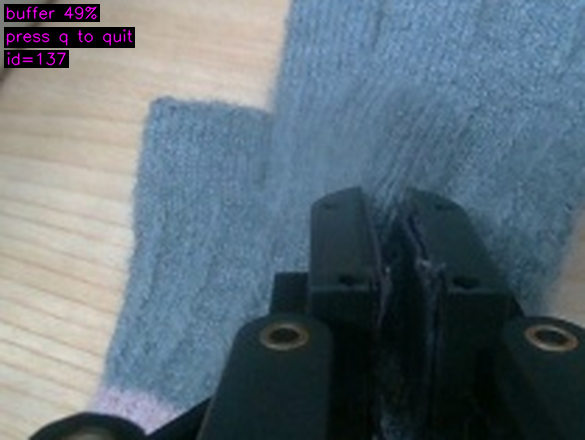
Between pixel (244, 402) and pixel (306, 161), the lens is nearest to pixel (244, 402).
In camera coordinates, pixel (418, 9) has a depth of 11.4 cm.
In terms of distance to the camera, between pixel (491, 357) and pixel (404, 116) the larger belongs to pixel (404, 116).
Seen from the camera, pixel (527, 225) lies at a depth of 9.2 cm.
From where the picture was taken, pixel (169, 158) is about 12.6 cm away.
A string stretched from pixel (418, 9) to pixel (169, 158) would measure 5.7 cm.
